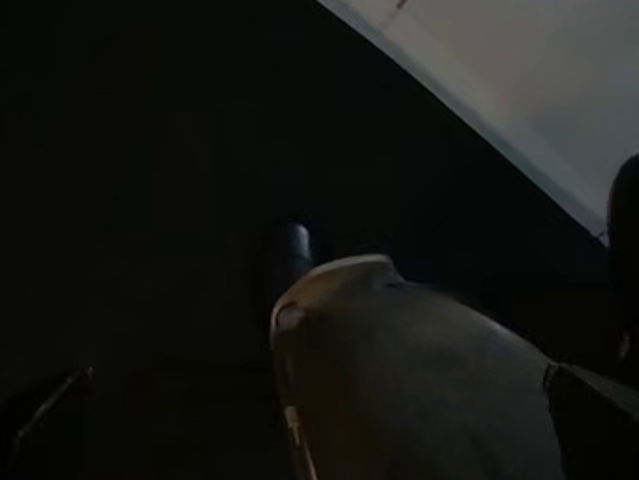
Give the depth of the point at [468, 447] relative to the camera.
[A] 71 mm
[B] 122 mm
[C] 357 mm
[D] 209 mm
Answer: [B] 122 mm
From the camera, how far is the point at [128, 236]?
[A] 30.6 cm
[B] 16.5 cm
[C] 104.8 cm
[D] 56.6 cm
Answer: [D] 56.6 cm
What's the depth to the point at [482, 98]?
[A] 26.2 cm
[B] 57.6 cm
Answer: [B] 57.6 cm
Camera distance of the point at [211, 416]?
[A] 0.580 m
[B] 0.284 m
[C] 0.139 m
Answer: [A] 0.580 m
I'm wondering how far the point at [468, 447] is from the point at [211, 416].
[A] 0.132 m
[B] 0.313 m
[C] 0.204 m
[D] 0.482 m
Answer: [D] 0.482 m
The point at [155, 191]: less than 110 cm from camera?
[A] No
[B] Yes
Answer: [B] Yes
